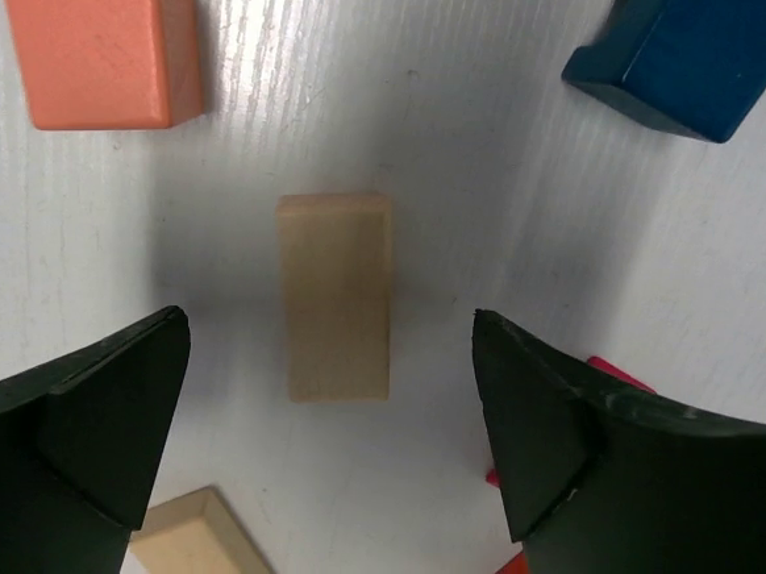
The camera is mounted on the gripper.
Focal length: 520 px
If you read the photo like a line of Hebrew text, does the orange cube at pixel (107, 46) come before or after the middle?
after

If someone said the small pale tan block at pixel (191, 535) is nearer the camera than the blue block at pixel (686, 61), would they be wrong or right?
wrong

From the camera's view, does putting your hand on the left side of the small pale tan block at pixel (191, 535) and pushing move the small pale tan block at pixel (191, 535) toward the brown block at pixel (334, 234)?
yes

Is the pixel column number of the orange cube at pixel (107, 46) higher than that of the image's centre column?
no

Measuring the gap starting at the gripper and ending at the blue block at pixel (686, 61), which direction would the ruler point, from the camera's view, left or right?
right

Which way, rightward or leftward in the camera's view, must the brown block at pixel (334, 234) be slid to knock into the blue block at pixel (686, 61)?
rightward

